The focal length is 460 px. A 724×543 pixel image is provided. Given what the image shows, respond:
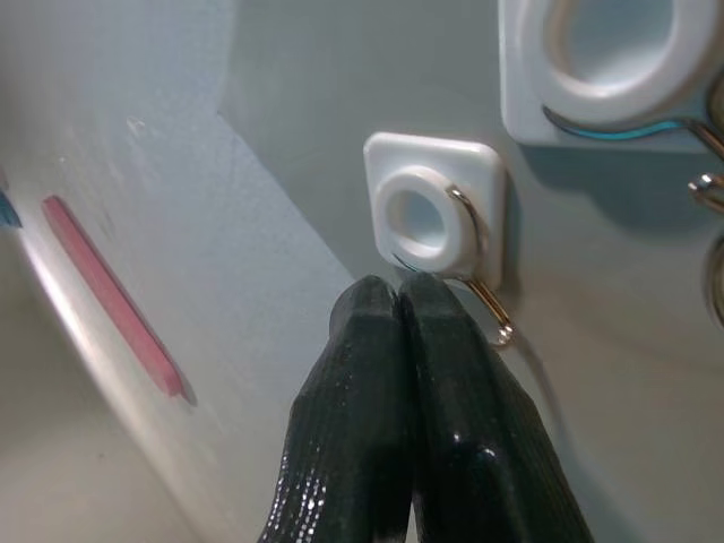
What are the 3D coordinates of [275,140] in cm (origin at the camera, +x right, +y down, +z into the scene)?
(-2.9, -4.3, 15.7)

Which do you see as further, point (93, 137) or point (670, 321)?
point (93, 137)

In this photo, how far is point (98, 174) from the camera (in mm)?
359

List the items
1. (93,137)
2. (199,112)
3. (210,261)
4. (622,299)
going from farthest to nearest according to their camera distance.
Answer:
(93,137), (210,261), (199,112), (622,299)

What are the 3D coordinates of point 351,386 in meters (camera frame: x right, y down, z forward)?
(-0.001, 0.016, 0.062)

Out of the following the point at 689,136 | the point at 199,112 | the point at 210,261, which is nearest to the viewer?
the point at 689,136

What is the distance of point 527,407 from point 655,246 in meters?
0.039

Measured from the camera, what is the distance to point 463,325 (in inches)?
3.01

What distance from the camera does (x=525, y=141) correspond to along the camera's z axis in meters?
0.086

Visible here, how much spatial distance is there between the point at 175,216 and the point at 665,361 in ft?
0.846

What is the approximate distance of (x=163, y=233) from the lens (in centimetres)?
31.1

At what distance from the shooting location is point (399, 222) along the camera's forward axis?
0.397 feet

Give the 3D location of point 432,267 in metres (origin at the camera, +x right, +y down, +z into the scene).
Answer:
(0.018, 0.000, 0.118)

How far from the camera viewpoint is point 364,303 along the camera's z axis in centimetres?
8.3

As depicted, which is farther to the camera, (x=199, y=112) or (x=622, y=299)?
(x=199, y=112)

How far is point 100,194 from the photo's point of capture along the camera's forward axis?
386 millimetres

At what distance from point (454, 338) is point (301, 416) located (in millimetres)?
26

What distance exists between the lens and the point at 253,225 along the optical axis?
205 millimetres

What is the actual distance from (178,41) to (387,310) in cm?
15.6

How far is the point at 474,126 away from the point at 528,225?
0.023 meters

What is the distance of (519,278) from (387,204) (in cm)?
3.8

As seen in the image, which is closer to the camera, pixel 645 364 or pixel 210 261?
pixel 645 364

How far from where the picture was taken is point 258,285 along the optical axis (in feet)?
0.769
